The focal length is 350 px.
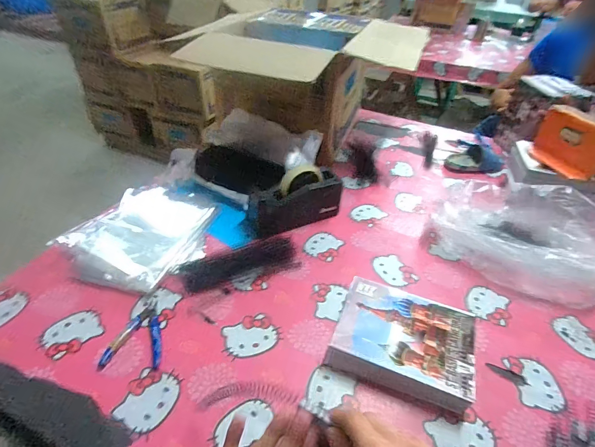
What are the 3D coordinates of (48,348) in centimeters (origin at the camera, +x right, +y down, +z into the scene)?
(-37.5, 18.8, 53.0)

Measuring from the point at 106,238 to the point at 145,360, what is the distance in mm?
273

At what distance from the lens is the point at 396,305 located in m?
0.573

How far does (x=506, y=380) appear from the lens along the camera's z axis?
0.529 m

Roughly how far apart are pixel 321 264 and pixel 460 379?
0.304 m

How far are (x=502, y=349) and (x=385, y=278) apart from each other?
217mm

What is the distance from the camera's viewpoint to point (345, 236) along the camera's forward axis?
756mm

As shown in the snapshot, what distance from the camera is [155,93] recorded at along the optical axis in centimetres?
241.9

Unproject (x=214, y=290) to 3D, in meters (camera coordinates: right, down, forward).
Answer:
(-0.150, 0.122, 0.635)

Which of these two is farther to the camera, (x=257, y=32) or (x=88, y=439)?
(x=257, y=32)

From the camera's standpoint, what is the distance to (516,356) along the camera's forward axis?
21.99 inches

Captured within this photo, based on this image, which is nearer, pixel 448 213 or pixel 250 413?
pixel 250 413

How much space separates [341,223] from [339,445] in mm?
531

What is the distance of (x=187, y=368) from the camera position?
1.686ft

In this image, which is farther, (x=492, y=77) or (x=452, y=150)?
(x=492, y=77)

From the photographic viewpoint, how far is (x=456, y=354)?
0.510 meters

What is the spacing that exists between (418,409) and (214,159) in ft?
2.274

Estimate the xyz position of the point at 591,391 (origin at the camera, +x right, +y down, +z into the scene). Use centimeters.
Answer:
(43.3, 24.7, 51.6)

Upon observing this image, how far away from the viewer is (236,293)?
24.86 inches

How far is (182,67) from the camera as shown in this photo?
1.962 m

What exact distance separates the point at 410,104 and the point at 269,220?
2.280m

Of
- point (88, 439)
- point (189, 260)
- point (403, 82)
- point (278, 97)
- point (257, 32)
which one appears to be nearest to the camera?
point (88, 439)

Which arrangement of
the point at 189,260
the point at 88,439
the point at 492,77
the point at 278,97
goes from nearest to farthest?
the point at 88,439
the point at 189,260
the point at 278,97
the point at 492,77
